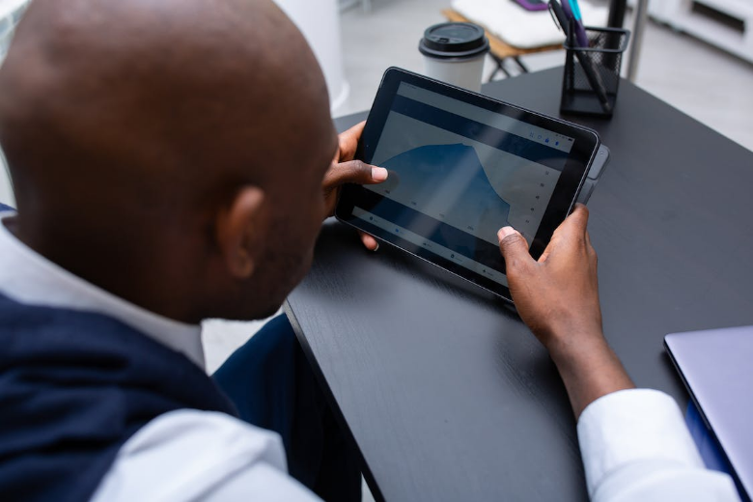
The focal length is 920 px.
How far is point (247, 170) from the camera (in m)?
0.713
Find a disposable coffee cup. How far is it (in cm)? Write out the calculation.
Position in the image: (455, 53)
Edge pixels: (429, 27), (480, 78)
Size in the image = √((480 − 429)² + (78 − 27)²) = 72 px
Real size ≈ 9.0 cm
Distance = focal length × real size ÷ size in the image = 920 × 9.0 ÷ 72 = 115.0 cm
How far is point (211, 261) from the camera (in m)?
0.737
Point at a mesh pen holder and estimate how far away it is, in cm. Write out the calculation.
Position in the image: (596, 76)
Edge pixels: (578, 114), (609, 28)
Size in the image = √((609 − 578)² + (114 − 28)²) = 91 px
Real size ≈ 11.4 cm
Distance = focal length × real size ÷ size in the image = 920 × 11.4 ÷ 91 = 115.3 cm
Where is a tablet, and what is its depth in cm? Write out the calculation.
Position in the image: (464, 176)
Edge pixels: (356, 156), (580, 187)
Size in the image = √((580 − 356)² + (187 − 156)²) = 226 px
Real size ≈ 22.9 cm
Distance = focal length × real size ÷ size in the image = 920 × 22.9 ÷ 226 = 93.2 cm
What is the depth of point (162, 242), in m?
0.709
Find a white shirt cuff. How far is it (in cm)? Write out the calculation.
Position in the image: (632, 433)
Edge pixels: (578, 439), (686, 428)
Size in the image = √((686 − 578)² + (439 − 428)²) = 109 px
Real size ≈ 9.2 cm
Distance = focal length × real size ÷ size in the image = 920 × 9.2 ÷ 109 = 77.7 cm
